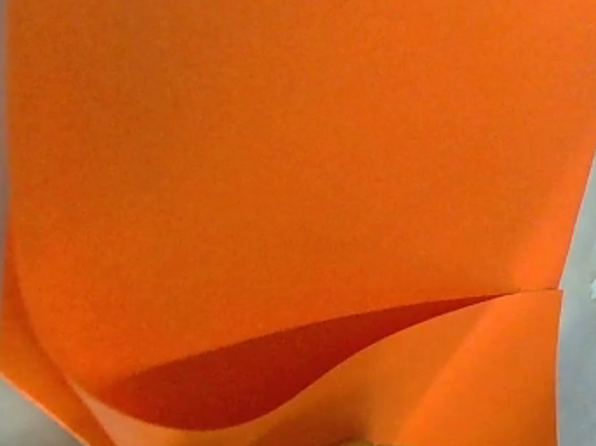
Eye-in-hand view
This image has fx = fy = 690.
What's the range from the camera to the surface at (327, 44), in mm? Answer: 71 mm, roughly.
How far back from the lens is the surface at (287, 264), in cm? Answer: Looks like 7.5 cm.
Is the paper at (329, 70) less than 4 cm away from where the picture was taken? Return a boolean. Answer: false
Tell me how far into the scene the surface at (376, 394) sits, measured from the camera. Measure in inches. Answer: That's 3.6 in.
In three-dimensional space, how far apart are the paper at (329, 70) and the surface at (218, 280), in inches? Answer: Looks like 1.0 in.
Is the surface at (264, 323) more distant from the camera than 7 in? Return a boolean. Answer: false
